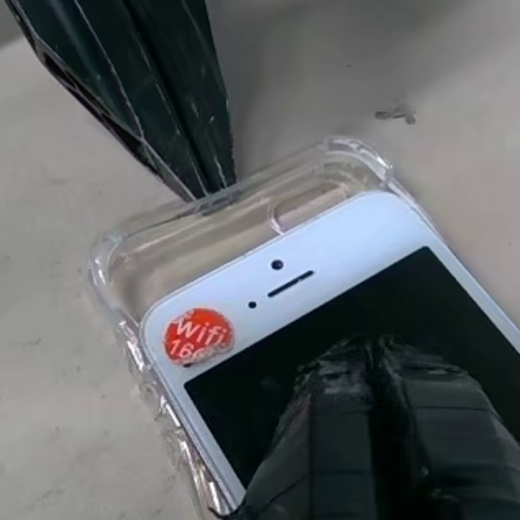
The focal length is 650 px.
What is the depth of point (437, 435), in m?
0.07
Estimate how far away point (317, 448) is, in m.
0.07
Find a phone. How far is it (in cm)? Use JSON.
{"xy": [368, 268], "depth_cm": 11.9}
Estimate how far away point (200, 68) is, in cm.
12.0
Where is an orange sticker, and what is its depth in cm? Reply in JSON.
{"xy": [197, 337], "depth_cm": 11.3}
